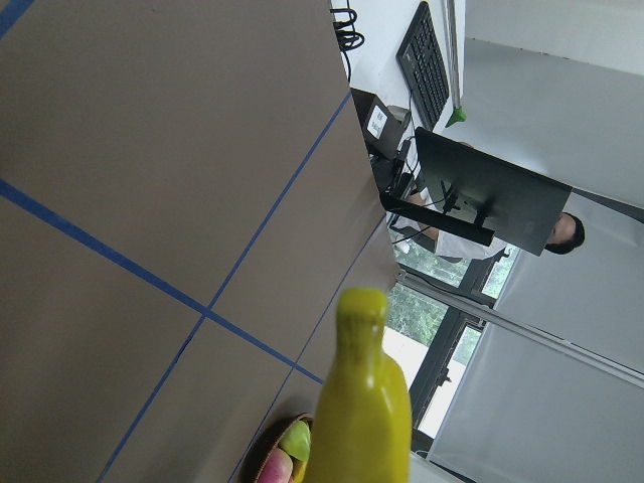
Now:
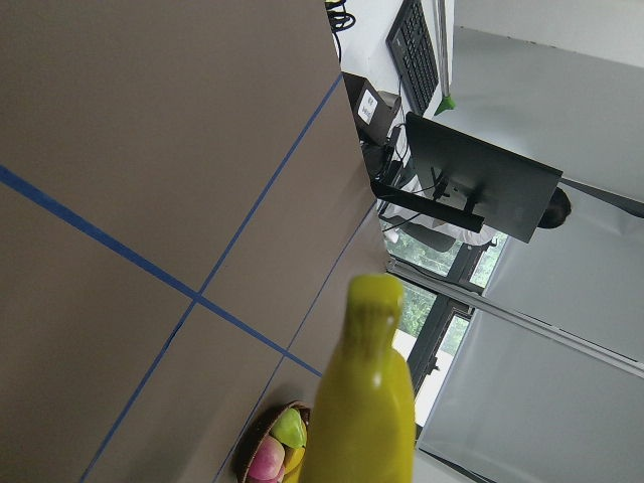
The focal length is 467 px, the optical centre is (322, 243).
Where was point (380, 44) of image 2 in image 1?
[390, 60]
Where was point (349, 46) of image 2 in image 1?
[358, 63]
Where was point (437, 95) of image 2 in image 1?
[448, 107]
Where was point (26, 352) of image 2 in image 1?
[40, 368]
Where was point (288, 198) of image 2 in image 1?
[297, 214]
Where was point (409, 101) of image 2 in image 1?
[419, 114]
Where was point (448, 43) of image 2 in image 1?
[459, 57]
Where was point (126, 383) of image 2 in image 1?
[136, 397]
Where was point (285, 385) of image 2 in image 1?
[293, 398]
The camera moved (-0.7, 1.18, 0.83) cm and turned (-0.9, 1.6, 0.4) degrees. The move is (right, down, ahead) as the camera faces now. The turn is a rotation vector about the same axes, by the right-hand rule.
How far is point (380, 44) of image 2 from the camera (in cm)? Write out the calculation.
Same point in image 1: (390, 60)
Lens distortion: small
Corrected for the turn = (390, 60) rotated by (0.9, -1.6, -0.4) degrees = (376, 52)
Parallax in y = 52 - 44 = 8 px, too small to triangulate
Depth by eye ≈ 100.0 cm
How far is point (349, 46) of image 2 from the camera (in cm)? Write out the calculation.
Same point in image 1: (358, 63)
Lens distortion: small
Corrected for the turn = (358, 63) rotated by (0.9, -1.6, -0.4) degrees = (344, 55)
Parallax in y = 55 - 46 = 9 px, too small to triangulate
Depth by eye ≈ 88.4 cm
